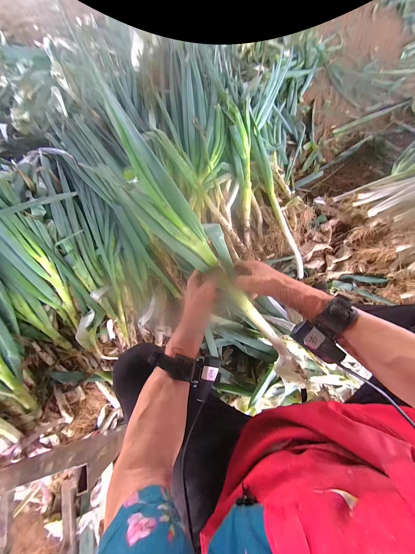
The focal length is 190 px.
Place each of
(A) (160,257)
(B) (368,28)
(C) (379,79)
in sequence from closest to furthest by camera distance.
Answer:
(A) (160,257) → (C) (379,79) → (B) (368,28)

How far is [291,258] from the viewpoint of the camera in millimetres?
792

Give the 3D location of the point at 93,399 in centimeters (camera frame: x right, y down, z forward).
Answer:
(-38.4, 41.3, 63.3)

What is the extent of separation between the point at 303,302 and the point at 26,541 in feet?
3.48

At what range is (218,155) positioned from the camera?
787 millimetres

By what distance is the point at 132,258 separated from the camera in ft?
2.43

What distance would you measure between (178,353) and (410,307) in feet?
1.67

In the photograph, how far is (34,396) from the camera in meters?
0.56

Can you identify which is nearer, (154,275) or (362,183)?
(154,275)

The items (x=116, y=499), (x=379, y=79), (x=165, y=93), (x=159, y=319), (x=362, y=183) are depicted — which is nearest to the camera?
(x=116, y=499)

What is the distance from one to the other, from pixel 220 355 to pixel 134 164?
650 millimetres

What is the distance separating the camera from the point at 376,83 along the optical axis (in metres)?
1.27

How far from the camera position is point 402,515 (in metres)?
0.17

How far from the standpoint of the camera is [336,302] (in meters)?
0.28

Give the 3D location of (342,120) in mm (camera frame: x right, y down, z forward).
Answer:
(846, -979, 1174)

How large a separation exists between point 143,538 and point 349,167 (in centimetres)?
146.3

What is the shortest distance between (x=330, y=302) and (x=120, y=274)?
0.67 metres

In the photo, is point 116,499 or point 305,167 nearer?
point 116,499

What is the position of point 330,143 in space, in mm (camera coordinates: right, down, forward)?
(735, -797, 1122)

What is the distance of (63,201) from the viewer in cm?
71.2

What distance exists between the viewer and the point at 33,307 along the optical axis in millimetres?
595

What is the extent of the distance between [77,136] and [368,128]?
1.60 metres

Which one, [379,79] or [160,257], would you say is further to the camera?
[379,79]
